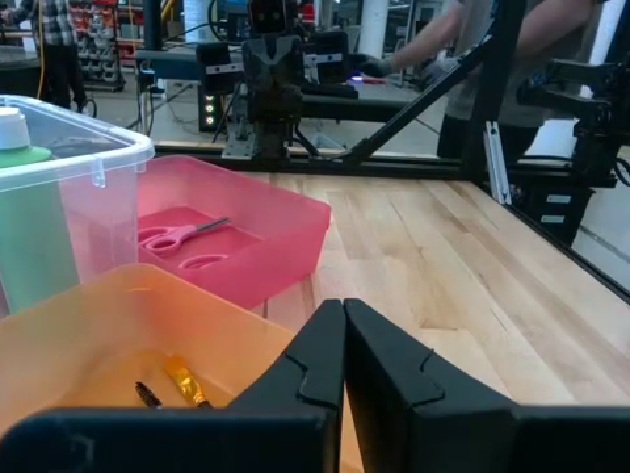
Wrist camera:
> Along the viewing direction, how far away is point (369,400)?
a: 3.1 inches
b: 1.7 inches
a: 3.1 inches
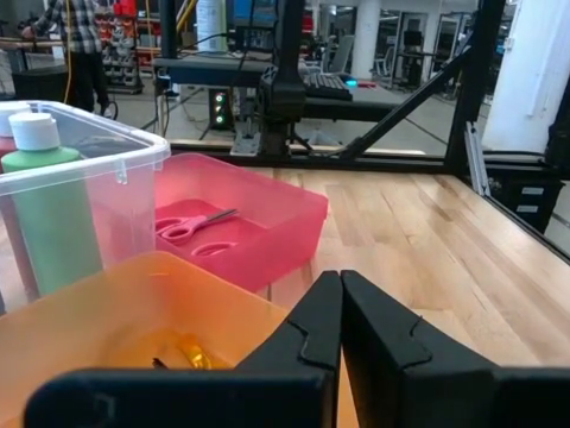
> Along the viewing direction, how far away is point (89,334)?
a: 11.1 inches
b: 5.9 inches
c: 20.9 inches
a: 11.1 inches
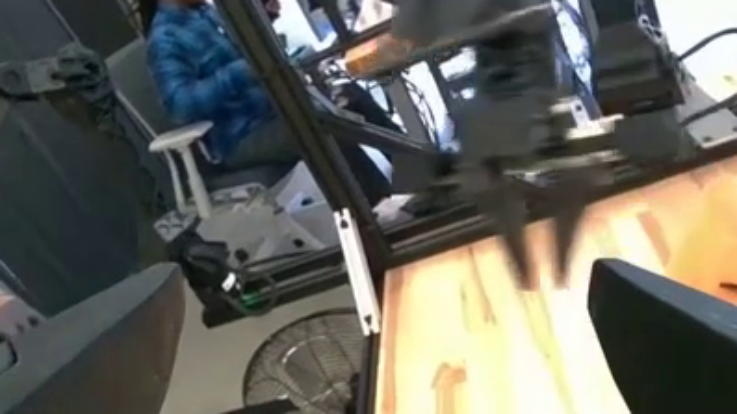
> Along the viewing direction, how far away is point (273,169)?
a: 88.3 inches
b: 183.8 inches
a: 88.3 inches
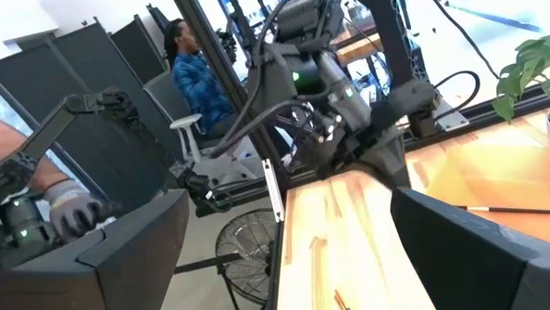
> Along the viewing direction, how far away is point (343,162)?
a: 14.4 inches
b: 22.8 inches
a: 14.4 inches
